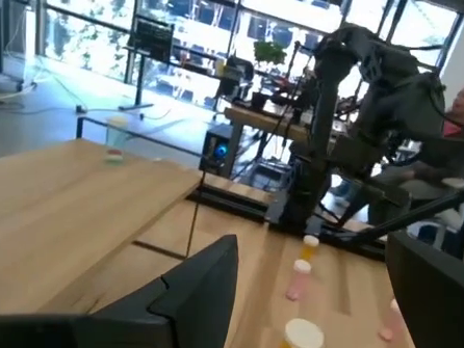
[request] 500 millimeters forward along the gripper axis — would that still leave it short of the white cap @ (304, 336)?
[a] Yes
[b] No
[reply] b
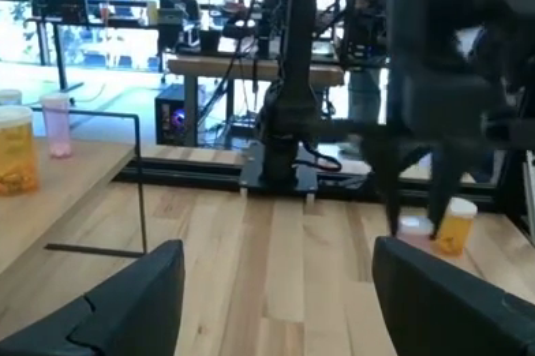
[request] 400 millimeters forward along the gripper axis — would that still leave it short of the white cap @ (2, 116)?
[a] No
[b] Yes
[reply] a
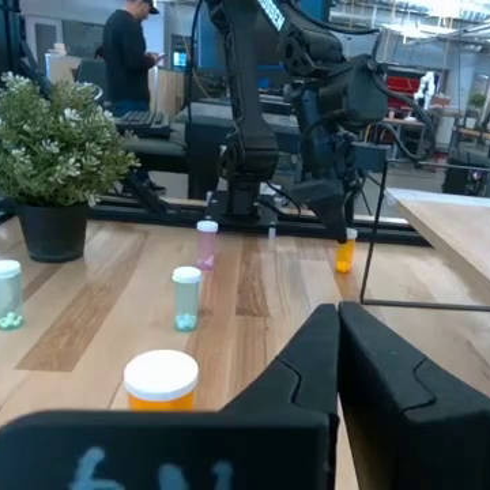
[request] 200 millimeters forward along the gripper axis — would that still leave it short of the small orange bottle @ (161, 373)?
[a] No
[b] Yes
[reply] a
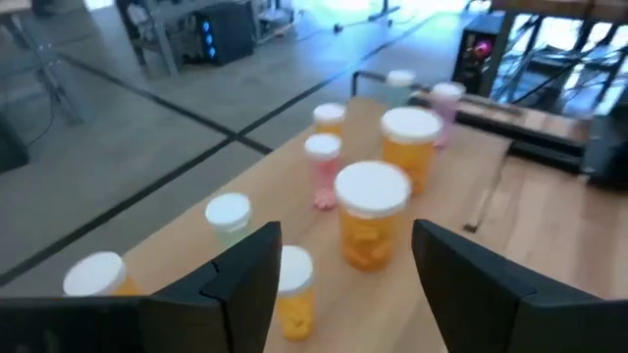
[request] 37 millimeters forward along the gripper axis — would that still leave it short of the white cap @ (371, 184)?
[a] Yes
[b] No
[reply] a
